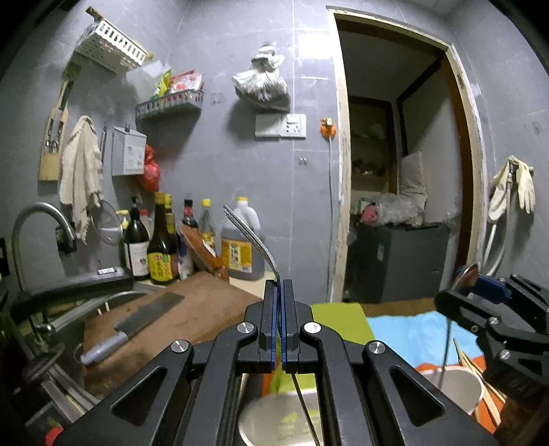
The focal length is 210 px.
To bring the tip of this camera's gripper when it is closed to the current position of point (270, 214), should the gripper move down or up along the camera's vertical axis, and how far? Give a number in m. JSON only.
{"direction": "up", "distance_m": 0.093}

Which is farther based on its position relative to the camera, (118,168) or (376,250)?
(376,250)

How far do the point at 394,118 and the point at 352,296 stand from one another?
175.3cm

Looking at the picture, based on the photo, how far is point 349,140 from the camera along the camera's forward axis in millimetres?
672

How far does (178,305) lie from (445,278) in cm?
145.7

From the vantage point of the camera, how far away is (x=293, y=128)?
2.128 ft

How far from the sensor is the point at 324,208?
68.9cm

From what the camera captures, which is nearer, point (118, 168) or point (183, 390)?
point (183, 390)

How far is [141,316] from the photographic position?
1.126ft

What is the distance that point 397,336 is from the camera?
310mm

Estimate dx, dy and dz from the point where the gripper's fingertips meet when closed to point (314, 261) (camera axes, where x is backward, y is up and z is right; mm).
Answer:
(-585, -68, 134)

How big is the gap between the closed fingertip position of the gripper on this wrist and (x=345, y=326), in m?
0.32

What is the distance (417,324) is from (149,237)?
29.88 inches

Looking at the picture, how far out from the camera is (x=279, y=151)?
2.195 ft

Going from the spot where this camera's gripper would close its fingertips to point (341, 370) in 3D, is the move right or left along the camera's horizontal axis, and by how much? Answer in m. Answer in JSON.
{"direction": "right", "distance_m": 0.021}

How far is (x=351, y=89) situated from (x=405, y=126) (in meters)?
0.65

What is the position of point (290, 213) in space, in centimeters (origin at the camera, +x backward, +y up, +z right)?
(-69.7, 6.2, 4.9)

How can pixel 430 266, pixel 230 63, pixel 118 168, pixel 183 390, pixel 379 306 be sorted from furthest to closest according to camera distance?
pixel 430 266 > pixel 230 63 > pixel 118 168 > pixel 379 306 > pixel 183 390

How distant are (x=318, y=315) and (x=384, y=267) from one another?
0.83m

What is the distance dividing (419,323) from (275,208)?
544mm

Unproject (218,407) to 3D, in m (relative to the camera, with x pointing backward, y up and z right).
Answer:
(-0.040, -0.047, -0.015)

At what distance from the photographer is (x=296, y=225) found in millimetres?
702

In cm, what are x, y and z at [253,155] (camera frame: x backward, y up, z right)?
(-67.8, 25.7, -7.4)

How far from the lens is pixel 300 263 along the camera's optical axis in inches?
28.32

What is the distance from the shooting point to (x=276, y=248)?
717 millimetres

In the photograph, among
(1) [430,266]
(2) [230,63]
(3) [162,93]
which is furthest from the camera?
(1) [430,266]

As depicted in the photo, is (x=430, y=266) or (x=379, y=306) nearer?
(x=379, y=306)
